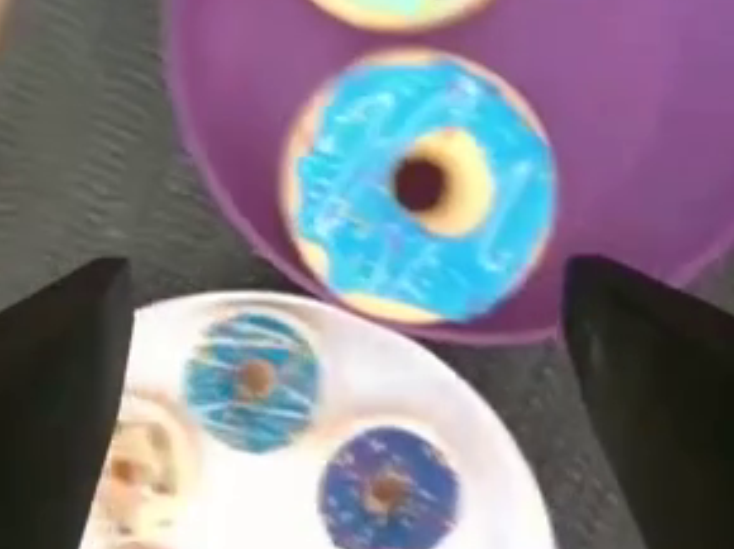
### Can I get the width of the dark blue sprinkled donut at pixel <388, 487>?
4.6 centimeters

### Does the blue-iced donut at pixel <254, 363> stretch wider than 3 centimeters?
yes

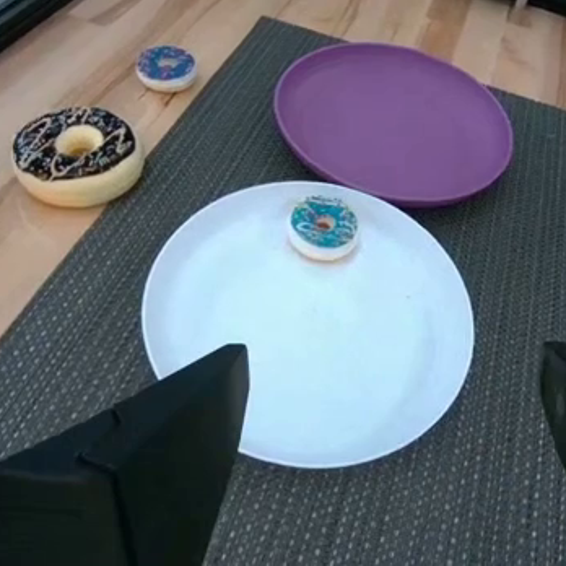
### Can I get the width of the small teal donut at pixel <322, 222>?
4.4 centimeters

